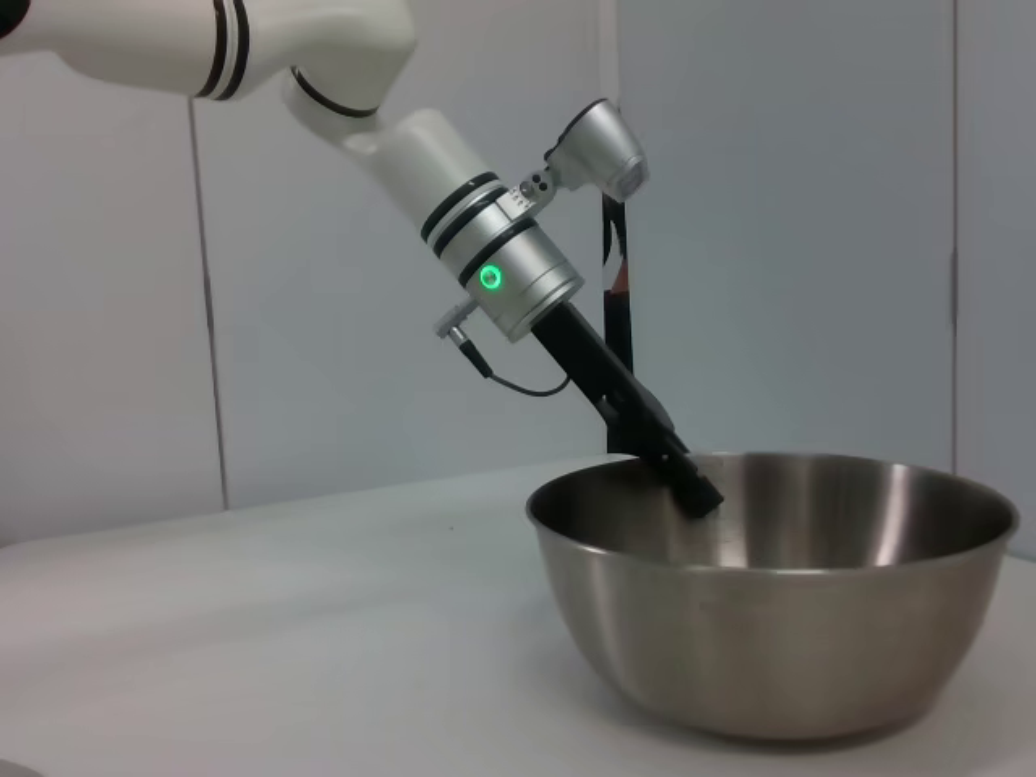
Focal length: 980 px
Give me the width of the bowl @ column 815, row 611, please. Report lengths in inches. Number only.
7.2
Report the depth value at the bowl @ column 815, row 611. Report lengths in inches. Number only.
14.8
